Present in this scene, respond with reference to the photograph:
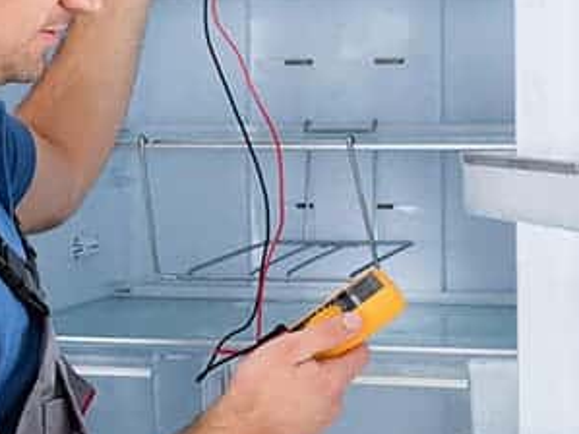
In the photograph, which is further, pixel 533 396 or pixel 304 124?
pixel 304 124

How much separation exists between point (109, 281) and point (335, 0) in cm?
48

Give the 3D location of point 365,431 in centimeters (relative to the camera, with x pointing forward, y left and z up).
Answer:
(217, -10, -27)

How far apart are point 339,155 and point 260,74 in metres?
0.15

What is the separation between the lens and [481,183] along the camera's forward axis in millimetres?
1534

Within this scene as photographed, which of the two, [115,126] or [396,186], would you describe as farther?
[396,186]

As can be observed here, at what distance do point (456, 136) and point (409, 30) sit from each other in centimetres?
18

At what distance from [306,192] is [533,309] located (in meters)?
0.68

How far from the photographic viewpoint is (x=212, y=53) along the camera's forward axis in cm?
216

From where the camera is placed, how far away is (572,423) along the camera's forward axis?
1547mm

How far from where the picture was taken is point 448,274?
7.24ft

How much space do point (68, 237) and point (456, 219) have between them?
1.65 ft

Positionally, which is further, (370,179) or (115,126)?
(370,179)

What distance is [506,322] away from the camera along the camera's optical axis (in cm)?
210

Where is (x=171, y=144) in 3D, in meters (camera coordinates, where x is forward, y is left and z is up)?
(2.00, 0.14, 0.09)

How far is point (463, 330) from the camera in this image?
6.68ft

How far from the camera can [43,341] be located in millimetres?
1289

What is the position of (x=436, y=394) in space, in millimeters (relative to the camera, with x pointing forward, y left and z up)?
(2155, -186, -225)

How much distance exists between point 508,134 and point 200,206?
1.42ft

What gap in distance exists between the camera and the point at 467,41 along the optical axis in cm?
218

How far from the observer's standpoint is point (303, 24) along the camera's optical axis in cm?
220
